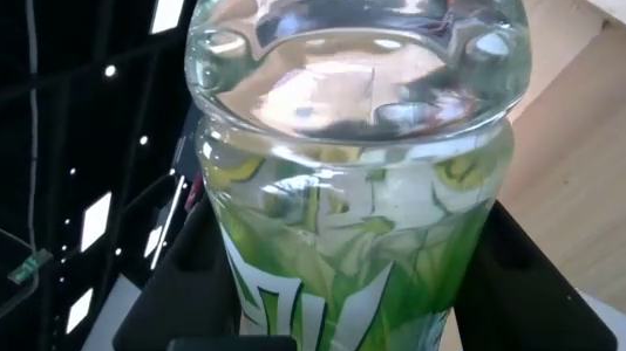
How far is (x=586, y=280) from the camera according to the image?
0.804 ft

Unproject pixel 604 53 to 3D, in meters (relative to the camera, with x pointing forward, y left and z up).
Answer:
(0.357, -0.269, 0.113)

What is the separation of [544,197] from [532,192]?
0.022 meters

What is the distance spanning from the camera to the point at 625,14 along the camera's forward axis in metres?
0.273

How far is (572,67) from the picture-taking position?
0.385m

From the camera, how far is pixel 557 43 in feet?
1.241

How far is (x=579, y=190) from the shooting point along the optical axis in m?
0.293

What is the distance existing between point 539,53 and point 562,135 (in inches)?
3.70

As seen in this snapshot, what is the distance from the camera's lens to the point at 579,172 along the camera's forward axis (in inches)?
11.97

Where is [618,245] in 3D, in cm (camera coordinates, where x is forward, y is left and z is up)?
(23.6, -18.6, -4.3)

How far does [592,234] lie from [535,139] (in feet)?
0.520

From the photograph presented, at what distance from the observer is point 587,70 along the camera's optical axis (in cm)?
37.0

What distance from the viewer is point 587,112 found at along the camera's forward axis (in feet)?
1.098

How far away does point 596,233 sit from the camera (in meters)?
0.257

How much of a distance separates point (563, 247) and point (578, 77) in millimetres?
196

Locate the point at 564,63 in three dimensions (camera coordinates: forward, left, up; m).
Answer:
(0.387, -0.251, 0.112)
